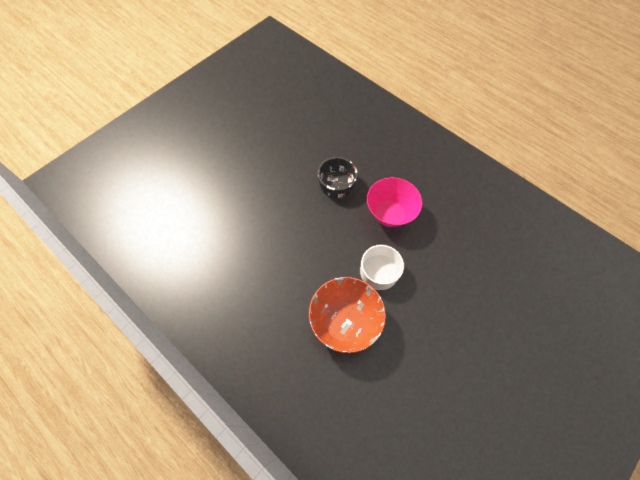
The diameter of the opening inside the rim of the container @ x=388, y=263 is 3.3 inches.
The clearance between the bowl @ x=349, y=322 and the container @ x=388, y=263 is 0.8 inches.
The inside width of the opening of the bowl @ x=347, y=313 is 5.7 inches.
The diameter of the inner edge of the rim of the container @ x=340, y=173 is 3.4 inches.
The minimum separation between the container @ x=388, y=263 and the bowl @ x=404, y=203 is 1.9 inches.
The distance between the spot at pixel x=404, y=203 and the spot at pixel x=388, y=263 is 6.2 inches.
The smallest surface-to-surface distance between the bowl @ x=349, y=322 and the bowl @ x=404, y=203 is 5.8 inches.
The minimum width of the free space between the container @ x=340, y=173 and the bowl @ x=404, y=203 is 1.8 inches.
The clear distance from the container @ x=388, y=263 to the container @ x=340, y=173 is 6.2 inches.
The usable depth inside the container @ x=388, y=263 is 1.7 inches.
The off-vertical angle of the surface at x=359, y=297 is 41°.
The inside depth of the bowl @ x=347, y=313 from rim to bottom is 2.2 inches.
